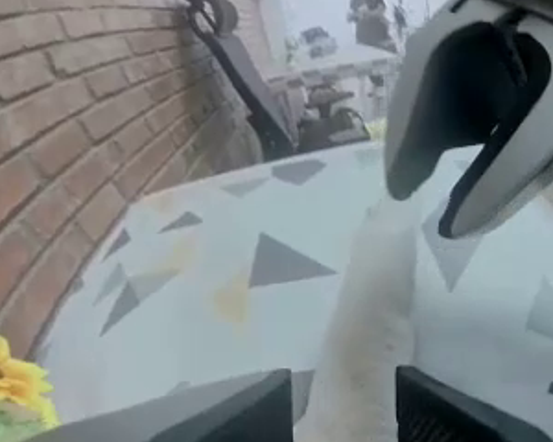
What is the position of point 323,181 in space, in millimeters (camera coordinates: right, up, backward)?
(62, 54, -369)

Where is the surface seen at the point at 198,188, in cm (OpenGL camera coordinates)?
(-13.2, 5.4, -47.4)

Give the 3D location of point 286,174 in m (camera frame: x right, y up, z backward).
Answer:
(0.014, 0.071, -0.417)

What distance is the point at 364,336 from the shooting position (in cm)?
17.6

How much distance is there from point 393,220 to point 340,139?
0.630 meters

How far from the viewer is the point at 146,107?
605 millimetres

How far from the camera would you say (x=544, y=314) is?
134 millimetres

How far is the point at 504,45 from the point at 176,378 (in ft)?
0.982

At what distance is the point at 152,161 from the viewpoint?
60.2cm

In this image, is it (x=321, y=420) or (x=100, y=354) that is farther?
(x=100, y=354)

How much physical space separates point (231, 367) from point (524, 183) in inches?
8.54

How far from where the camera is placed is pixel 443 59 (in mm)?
105

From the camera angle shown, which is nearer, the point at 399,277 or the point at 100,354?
the point at 399,277

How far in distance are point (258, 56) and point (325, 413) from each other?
2.183 meters

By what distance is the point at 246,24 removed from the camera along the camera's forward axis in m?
1.660

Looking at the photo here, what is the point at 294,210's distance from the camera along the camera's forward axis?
337 mm

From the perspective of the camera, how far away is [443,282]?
0.626 ft

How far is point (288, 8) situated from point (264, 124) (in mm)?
2291

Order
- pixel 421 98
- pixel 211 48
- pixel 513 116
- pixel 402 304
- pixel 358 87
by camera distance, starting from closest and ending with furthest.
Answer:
pixel 513 116 → pixel 421 98 → pixel 402 304 → pixel 211 48 → pixel 358 87

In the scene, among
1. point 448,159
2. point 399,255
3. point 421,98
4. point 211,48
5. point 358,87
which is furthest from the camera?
point 358,87

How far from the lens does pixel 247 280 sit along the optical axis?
0.269 meters

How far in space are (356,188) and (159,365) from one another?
28.2 cm

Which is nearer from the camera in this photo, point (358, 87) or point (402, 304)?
point (402, 304)
